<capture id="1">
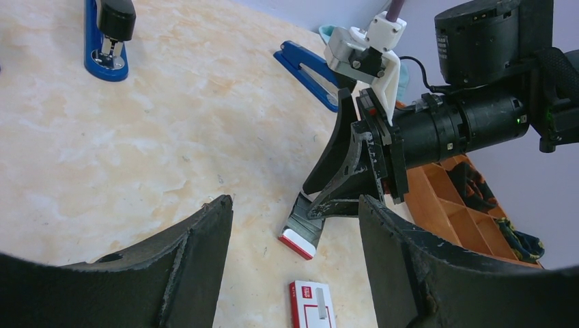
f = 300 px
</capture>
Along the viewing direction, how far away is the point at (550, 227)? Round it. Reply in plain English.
It's about 64 centimeters away.
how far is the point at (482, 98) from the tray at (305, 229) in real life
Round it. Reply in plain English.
The distance is about 20 centimeters.
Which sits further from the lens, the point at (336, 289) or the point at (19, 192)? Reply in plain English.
That's the point at (336, 289).
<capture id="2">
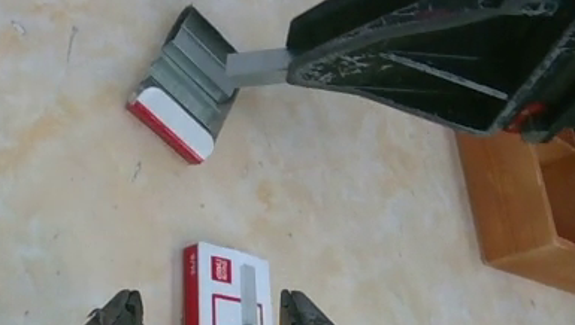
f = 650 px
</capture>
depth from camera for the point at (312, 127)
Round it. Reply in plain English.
It's roughly 35 centimeters from the lens.
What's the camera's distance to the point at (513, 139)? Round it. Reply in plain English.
The depth is 45 centimeters.
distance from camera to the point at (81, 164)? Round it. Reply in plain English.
About 23 centimeters.
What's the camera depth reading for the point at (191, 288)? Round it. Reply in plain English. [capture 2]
Looks like 24 centimeters.
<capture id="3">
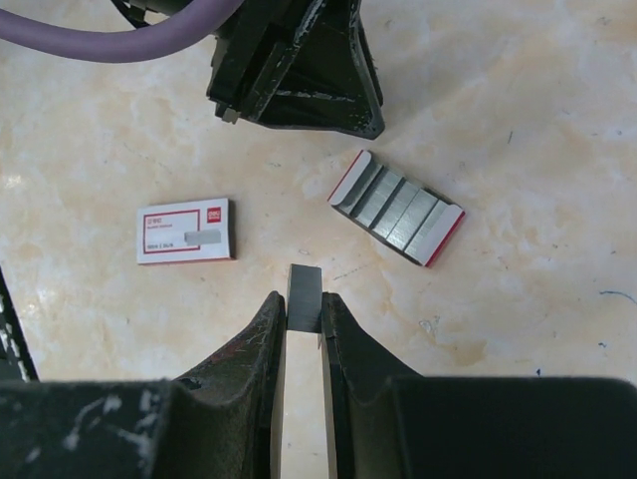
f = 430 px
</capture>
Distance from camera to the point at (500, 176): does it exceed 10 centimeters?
Yes.
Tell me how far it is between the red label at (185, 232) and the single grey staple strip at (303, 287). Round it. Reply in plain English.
It comes to 15 centimeters.
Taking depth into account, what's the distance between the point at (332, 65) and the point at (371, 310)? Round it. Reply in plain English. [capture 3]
I get 14 centimeters.
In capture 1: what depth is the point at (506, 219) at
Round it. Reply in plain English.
Around 53 centimeters.
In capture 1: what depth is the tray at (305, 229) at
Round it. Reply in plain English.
Roughly 30 centimeters from the viewpoint.
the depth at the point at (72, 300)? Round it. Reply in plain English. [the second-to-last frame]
21 centimeters.
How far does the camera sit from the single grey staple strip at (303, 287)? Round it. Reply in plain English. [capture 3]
Close to 16 centimeters.
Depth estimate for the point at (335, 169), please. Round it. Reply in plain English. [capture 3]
It's 27 centimeters away.
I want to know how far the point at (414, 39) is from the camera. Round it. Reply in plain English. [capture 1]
Somewhere near 82 centimeters.
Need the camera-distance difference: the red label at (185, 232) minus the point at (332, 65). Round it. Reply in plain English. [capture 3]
The red label at (185, 232) sits 8 centimeters further back.
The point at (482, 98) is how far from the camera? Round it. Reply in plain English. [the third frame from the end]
Roughly 24 centimeters.
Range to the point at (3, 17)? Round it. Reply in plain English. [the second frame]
The camera is 23 centimeters from the point at (3, 17).
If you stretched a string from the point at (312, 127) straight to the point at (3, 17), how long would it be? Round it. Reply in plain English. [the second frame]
approx 17 centimeters
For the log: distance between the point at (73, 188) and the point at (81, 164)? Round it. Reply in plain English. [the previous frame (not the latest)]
They're about 1 centimeter apart.
